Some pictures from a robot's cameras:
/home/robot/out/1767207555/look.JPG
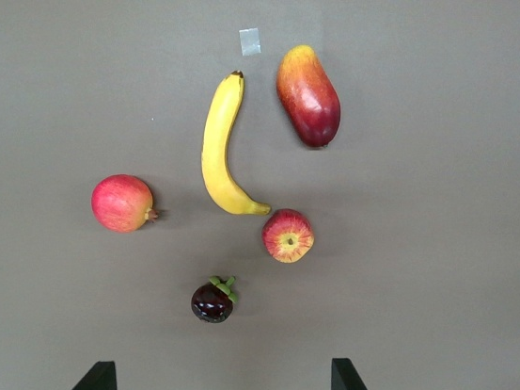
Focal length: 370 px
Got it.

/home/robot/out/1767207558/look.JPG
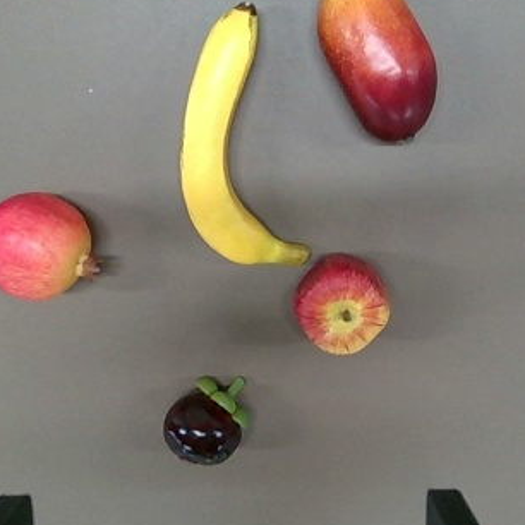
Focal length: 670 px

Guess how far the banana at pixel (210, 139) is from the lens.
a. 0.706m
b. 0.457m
b.

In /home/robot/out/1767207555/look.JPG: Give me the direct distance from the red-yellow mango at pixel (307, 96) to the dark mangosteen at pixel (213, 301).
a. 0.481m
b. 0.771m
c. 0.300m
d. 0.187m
c.

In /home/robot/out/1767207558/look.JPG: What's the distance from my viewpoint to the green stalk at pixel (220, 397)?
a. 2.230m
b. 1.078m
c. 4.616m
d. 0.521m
d.

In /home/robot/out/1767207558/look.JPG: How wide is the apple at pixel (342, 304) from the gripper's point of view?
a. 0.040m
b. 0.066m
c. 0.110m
b.

